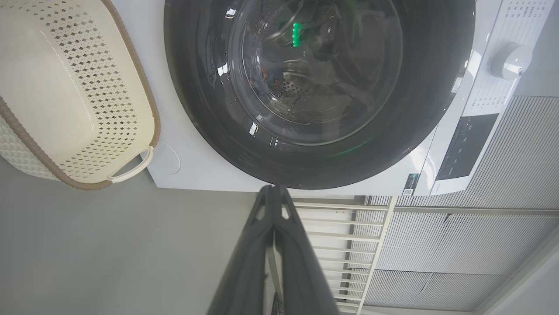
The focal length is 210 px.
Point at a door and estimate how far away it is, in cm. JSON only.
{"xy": [205, 109], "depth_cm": 37.8}
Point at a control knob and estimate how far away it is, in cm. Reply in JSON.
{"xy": [510, 59], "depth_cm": 30.4}
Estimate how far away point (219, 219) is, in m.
0.996
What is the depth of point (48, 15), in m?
0.302
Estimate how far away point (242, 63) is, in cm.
39.0
